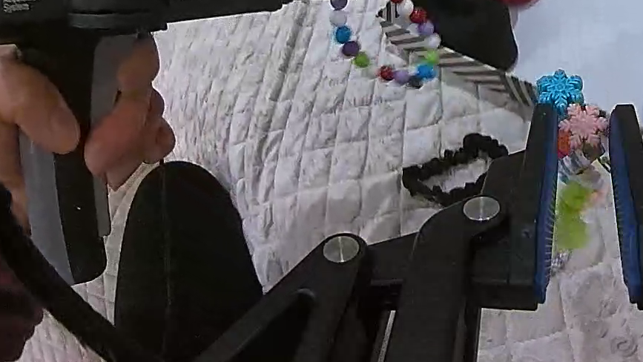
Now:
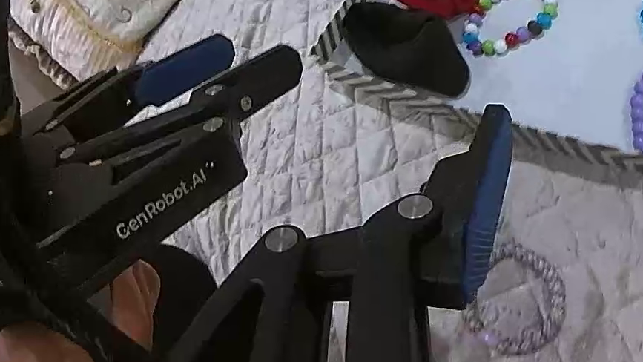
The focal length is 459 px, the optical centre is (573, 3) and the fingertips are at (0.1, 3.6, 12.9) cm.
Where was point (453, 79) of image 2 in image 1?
[504, 55]
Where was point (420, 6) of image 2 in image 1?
out of view
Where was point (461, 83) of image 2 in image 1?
[510, 59]
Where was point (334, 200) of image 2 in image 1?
[378, 142]
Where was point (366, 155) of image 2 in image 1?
[414, 109]
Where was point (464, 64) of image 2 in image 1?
[514, 44]
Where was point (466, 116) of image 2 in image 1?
[513, 84]
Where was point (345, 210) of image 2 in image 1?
[387, 151]
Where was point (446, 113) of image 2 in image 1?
[493, 80]
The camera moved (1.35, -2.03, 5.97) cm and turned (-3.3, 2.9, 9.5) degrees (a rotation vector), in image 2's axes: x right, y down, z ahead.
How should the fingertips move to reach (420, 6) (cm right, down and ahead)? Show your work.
Same point in image 1: out of view, so can't triangulate
Depth ≈ 31.6 cm
Right of the camera ≈ -11.0 cm
Down from the camera ≈ 0.2 cm
Offset = (right, down, depth) - fingertips = (-11.0, 0.2, 31.6) - (0.1, 3.6, 12.9) = (-11.1, -3.4, 18.7) cm
Between the fingers? no
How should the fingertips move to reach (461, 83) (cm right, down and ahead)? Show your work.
Same point in image 1: (510, 59)
Lens distortion: small
With the camera's turn undone = (510, 59) rotated by (3.3, -2.9, -9.5) degrees = (495, 44)
Shift in y = 44 - 83 = -39 px
Pixels from centre = 44 - 3 = 41 px
Depth = (focal length * move down - pixels from centre * move ahead) / shift = (459 * (-2.03) - 41 * 5.97) / (-39) = (-931.77 - 244.77) / (-39) = -1176.54 / (-39) = 30.2 cm
Right of the camera ≈ -7.6 cm
Down from the camera ≈ 5.5 cm
Offset = (right, down, depth) - fingertips = (-7.6, 5.5, 30.2) - (0.1, 3.6, 12.9) = (-7.7, 1.9, 17.3) cm
Between the fingers? no
